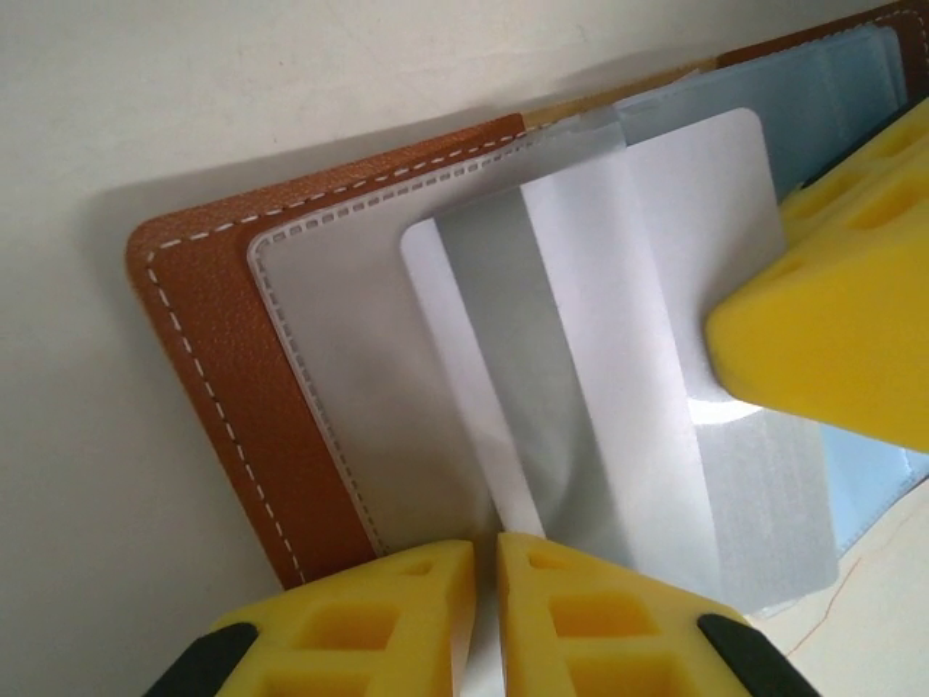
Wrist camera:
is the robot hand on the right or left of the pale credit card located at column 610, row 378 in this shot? left
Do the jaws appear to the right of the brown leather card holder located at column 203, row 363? yes
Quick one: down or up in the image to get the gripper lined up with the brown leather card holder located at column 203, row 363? up
